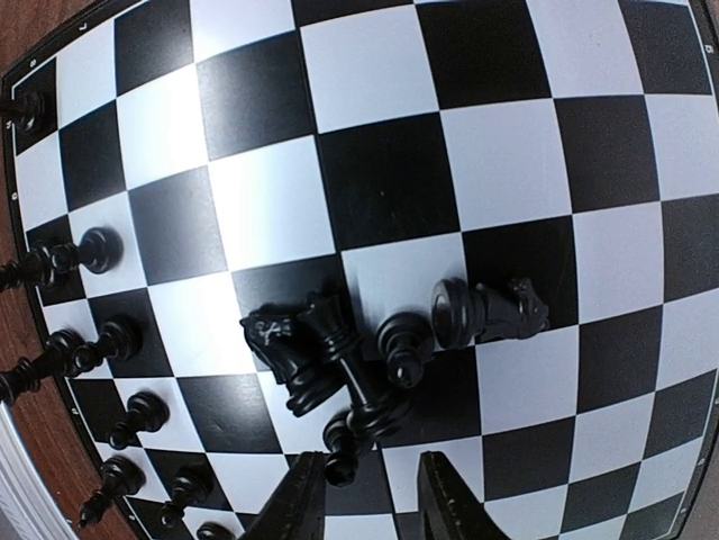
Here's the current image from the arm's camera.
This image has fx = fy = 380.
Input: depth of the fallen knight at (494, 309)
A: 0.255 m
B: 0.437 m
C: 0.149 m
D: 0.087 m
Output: D
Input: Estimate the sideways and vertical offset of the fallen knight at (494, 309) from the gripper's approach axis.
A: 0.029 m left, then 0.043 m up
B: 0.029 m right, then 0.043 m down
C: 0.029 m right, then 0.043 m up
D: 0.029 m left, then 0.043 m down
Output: C
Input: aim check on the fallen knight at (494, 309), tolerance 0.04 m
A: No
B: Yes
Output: A
